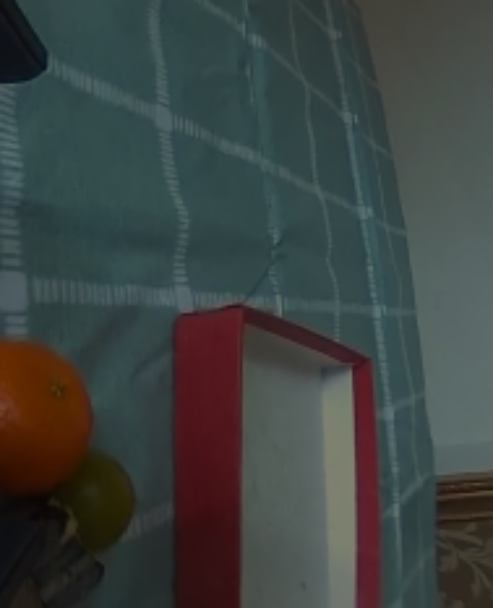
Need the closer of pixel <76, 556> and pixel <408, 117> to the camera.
Pixel <76, 556>
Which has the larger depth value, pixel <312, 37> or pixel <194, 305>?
Pixel <312, 37>
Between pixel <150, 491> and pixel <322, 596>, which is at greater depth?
Pixel <322, 596>
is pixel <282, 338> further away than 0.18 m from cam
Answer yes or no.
Yes
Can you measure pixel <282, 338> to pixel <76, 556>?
0.201 m
